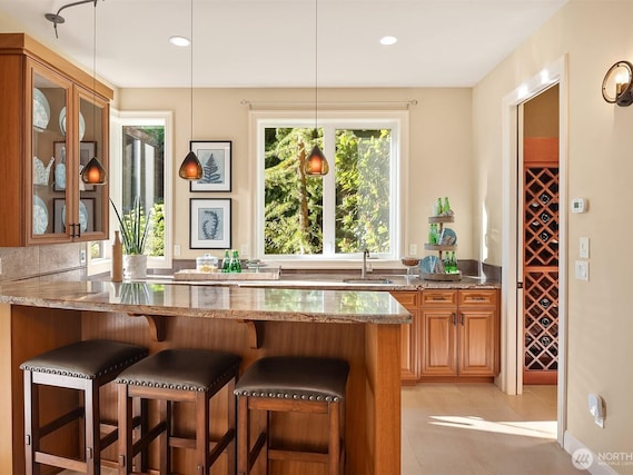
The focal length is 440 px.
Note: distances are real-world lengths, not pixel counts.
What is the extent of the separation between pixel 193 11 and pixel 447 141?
8.56ft

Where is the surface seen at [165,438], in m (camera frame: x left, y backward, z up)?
(0.78, -2.25, -1.04)

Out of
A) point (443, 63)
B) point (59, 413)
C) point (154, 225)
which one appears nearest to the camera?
point (59, 413)

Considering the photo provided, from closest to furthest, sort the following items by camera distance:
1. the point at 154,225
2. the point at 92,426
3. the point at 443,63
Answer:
the point at 92,426, the point at 443,63, the point at 154,225

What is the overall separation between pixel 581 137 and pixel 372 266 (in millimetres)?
2208

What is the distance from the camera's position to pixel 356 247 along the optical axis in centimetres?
444

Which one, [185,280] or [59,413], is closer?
[59,413]

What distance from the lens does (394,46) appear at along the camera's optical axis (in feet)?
10.9

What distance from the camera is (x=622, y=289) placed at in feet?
7.11

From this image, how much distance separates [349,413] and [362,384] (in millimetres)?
159

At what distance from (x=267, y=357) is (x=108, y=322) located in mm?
977

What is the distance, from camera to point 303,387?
1743 millimetres

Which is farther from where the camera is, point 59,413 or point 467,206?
point 467,206

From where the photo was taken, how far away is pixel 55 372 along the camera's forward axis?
2.04 meters

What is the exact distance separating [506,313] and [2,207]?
3632mm

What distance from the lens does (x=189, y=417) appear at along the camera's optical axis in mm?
2307

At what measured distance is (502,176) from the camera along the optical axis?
3600mm

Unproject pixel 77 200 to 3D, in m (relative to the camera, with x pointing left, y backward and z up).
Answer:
(1.66, -3.03, 0.26)

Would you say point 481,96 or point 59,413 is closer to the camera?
point 59,413

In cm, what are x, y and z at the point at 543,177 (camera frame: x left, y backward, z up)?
(-192, -368, 51)

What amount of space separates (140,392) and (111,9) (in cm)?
238

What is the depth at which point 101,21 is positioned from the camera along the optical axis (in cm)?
295

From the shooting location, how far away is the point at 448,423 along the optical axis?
3055 millimetres
